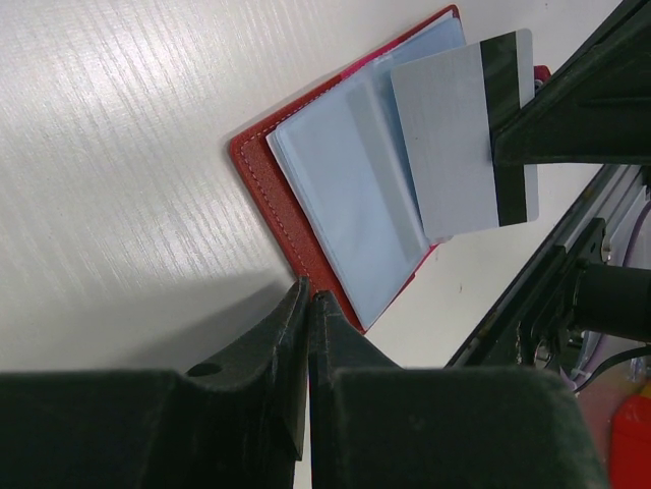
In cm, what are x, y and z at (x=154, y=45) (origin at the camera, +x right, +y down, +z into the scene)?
(-5.1, -5.9, 11.5)

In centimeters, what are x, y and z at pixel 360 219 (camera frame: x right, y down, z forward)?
(1.4, -1.3, 16.9)

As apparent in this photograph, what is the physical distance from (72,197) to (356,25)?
12.9 cm

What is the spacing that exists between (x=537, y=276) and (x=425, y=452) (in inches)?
13.69

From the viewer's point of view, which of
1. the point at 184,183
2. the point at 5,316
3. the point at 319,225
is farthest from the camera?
the point at 319,225

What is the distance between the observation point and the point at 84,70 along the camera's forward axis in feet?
0.341

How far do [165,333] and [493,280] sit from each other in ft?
0.736

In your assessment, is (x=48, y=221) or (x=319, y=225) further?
(x=319, y=225)

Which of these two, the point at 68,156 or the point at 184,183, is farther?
the point at 184,183

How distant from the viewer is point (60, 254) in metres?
0.104

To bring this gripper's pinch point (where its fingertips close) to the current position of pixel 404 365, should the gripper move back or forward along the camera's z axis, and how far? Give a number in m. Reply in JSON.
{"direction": "forward", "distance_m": 0.064}

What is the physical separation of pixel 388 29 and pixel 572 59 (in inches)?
3.04

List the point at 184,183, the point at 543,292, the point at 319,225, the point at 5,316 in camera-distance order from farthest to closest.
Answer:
the point at 543,292, the point at 319,225, the point at 184,183, the point at 5,316

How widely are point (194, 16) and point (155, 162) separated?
4.7 cm

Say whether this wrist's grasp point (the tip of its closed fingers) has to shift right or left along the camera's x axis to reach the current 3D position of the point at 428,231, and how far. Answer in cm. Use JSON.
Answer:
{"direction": "right", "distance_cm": 5.7}

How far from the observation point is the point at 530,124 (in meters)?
0.159

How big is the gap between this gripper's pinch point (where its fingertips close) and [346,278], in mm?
23

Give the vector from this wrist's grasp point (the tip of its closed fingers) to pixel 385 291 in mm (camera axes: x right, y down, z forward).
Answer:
(33, 1, 35)

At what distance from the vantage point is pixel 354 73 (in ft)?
0.530

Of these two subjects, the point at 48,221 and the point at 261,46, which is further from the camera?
the point at 261,46

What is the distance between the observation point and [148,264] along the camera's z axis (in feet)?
0.391

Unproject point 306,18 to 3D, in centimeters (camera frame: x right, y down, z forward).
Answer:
(-0.8, -8.7, 14.9)

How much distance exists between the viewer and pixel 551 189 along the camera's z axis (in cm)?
33.2

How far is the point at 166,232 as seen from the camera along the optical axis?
0.399ft

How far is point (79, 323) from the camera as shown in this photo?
10.8 cm

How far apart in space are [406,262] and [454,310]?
70 millimetres

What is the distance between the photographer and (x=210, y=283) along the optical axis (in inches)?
5.24
